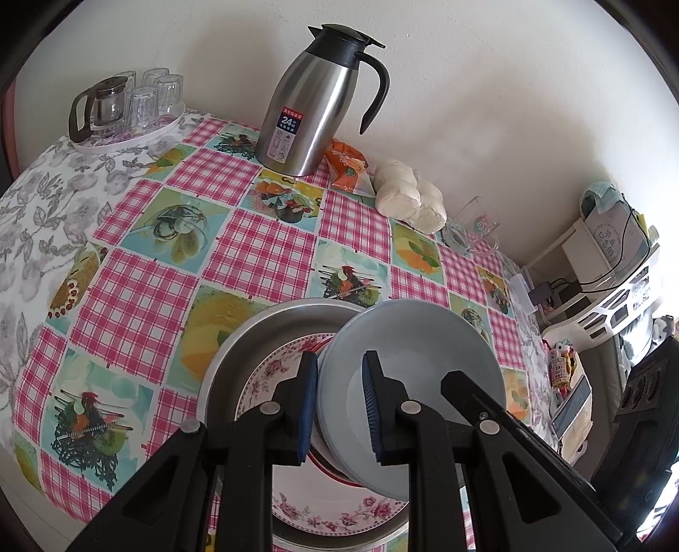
Operator: hey which is further back, pixel (394, 373) or pixel (247, 375)
Robot: pixel (247, 375)
Operator: hey which is further back, pixel (421, 85) or pixel (435, 366)
Robot: pixel (421, 85)
Operator: hey which is further back, pixel (331, 255) or pixel (472, 179)
Robot: pixel (472, 179)
Operator: Give me the range from the camera to pixel (131, 183). (Unit: centimetres) No need to be exact.
Robot: 27
Operator: How far are pixel (247, 375) and pixel (421, 85) from each other? (Unit: centimetres) No need to be exact.
Robot: 57
